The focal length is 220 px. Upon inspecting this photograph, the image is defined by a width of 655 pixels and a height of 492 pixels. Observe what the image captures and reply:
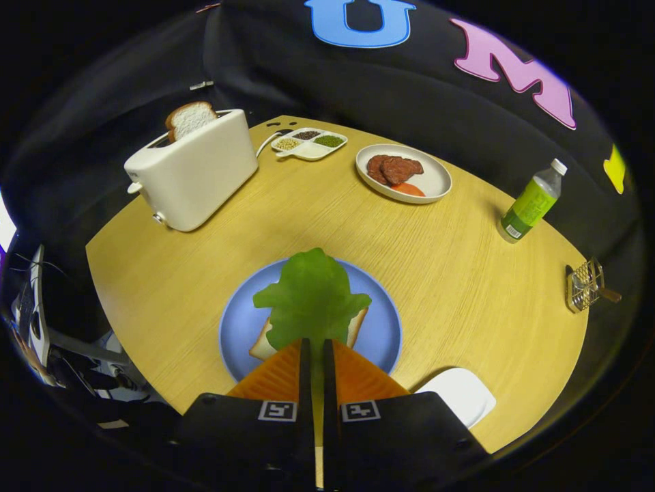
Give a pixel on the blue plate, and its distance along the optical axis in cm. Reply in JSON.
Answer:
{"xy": [383, 321], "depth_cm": 23.7}

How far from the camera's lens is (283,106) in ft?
2.28

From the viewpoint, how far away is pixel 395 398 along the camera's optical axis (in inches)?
2.53

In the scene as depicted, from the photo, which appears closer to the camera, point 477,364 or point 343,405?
point 343,405

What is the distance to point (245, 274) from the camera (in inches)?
11.37

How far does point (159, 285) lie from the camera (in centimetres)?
27.1

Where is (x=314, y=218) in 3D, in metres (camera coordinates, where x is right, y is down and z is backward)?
(-0.021, -0.051, -0.355)

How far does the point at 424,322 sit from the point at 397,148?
1.438 ft

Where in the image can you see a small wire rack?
[584,284]

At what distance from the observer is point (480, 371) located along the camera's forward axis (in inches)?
7.64

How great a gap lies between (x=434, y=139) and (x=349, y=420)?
0.68 m

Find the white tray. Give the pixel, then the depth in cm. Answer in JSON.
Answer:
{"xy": [462, 394], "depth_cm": 16.9}

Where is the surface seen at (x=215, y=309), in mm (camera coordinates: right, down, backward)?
(-145, 93, -255)

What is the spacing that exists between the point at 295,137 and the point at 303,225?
1.160ft

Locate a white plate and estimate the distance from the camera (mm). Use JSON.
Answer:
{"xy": [432, 179], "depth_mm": 427}

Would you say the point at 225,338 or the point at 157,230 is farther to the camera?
the point at 157,230

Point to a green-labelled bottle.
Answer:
[530,204]

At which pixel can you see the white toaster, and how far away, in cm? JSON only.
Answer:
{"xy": [193, 170], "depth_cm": 27.0}

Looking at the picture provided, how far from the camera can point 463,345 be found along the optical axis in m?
0.22

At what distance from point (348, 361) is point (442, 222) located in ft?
1.09

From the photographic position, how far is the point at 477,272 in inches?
11.39

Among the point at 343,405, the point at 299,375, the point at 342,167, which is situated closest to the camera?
the point at 343,405

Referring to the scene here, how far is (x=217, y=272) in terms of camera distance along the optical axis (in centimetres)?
29.0
